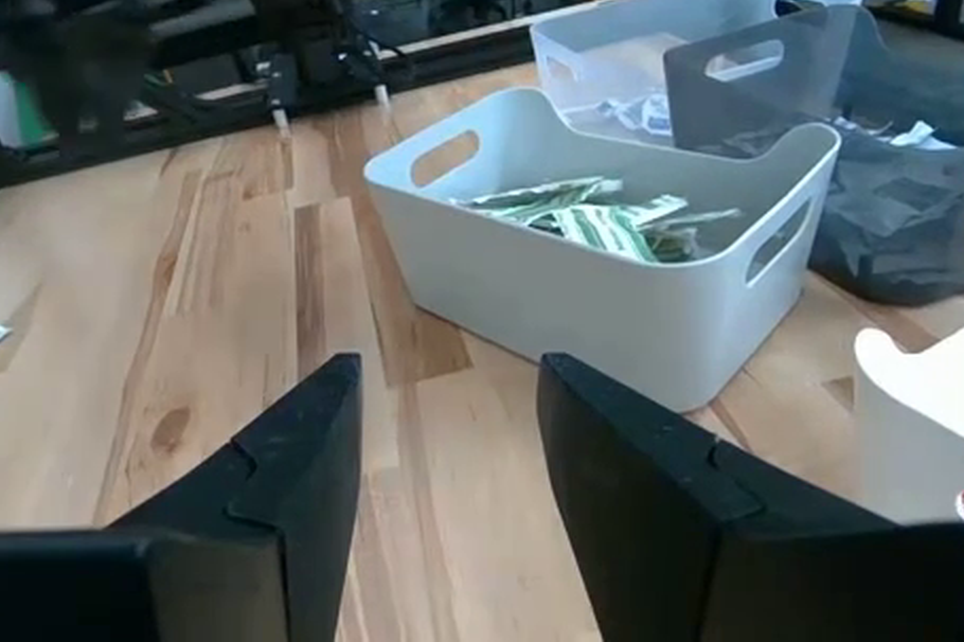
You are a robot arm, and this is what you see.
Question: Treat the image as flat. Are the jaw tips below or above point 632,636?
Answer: above

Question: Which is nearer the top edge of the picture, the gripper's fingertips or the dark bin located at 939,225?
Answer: the dark bin located at 939,225

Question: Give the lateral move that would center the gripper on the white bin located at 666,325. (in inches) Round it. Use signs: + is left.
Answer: -4

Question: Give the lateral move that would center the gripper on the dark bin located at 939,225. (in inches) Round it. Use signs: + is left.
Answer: -9

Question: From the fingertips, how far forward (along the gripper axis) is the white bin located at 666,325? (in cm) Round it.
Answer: 14

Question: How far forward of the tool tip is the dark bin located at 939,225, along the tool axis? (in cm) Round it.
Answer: 20

